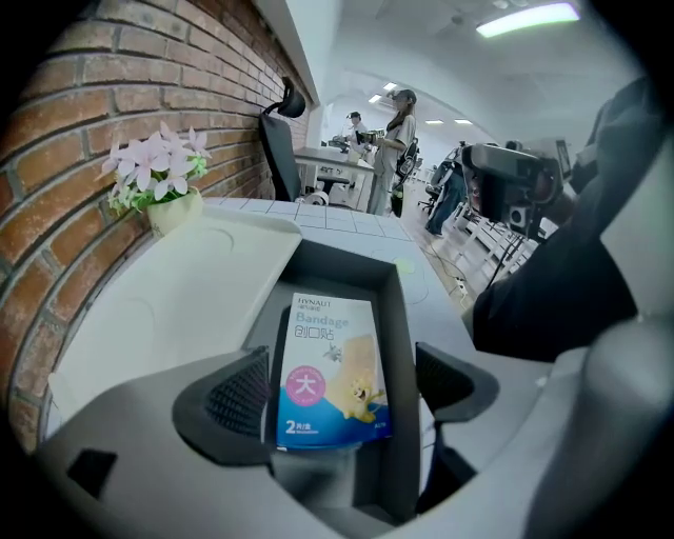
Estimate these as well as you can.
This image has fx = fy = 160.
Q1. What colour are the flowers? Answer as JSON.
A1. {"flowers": "pink"}

Q2. Now determine: the point at column 379, row 172 or the point at column 450, row 168, which is farther from the camera? Reply in plain English.
A2. That would be the point at column 450, row 168.

Q3. How far back from the lens is the point at column 409, row 168, in inches? Reply in plain English.
A3. Depth: 52 inches.

Q4. Is it the point at column 354, row 234 or the point at column 292, row 148 that's farther from the camera? Reply in plain English.
A4. My answer is the point at column 292, row 148.

Q5. From the camera's point of view, is the open box located at column 347, row 259 more than 10 inches away? Return a boolean.
A5. False

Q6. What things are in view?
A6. A bandage box, a dark grey container, a pale tray, potted flowers, a brick wall, office chairs, desks and several people are in view.

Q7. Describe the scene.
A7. A gripper's two dark jaws are on either side of a bandage box sitting in a dark grey open container. Beside it are a pale tray and a pot of pink flowers next to a brick wall. People, desks and chairs fill the bright room behind.

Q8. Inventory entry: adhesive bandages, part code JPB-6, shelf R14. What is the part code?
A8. JPB-6

